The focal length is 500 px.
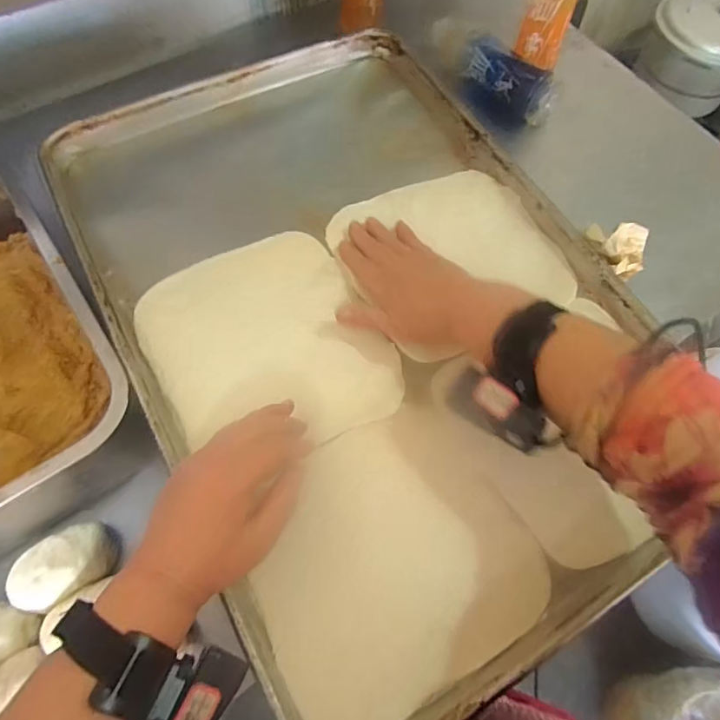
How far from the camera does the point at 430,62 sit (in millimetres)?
756

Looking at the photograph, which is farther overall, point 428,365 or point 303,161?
point 303,161

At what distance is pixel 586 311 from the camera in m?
0.437

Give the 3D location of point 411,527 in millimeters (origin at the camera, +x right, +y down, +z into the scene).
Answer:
(39, 125, 375)

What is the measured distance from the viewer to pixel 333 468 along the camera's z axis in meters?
0.392

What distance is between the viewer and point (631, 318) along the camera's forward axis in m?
0.426

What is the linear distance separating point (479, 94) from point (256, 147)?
1.250 ft

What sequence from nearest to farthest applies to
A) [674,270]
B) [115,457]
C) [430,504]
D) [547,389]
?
[547,389]
[430,504]
[115,457]
[674,270]

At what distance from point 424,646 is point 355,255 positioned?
0.317m

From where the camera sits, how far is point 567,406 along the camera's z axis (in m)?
0.302

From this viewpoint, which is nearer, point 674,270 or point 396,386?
point 396,386

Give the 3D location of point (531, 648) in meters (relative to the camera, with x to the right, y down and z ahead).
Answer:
(0.114, 0.190, 0.329)

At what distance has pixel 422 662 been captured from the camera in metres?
0.342

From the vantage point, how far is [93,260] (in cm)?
44.5

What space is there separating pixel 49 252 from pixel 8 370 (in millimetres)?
110

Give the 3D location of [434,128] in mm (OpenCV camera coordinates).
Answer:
(83, -254, 532)

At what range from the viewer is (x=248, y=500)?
320 mm

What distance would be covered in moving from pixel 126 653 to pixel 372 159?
486 millimetres

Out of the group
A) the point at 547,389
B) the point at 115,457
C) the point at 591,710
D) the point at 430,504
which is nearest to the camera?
the point at 547,389

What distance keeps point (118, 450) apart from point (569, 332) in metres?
0.436

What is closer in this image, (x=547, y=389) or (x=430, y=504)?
(x=547, y=389)

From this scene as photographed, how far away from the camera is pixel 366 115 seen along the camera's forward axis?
0.546m

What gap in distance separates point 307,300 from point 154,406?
0.154 meters
